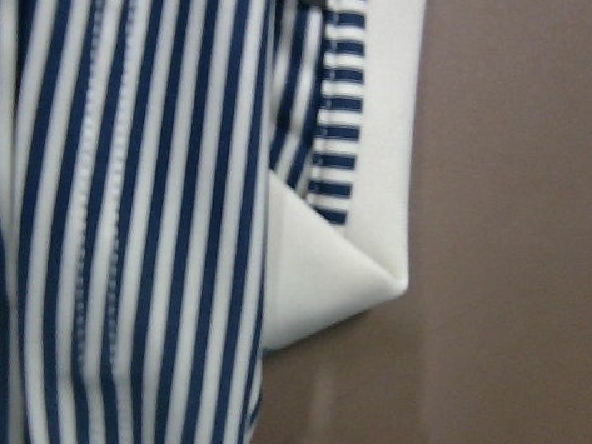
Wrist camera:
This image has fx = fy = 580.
lens-to-spot at column 371, row 333 distance: 160 mm
shallower of the spot at column 327, row 201 and the spot at column 168, row 153: the spot at column 168, row 153
farther from lens, the spot at column 265, row 387 or the spot at column 259, row 240: the spot at column 265, row 387
depth reading for the spot at column 170, row 420: 126 mm
the spot at column 169, row 423 z distance from camera: 126 mm
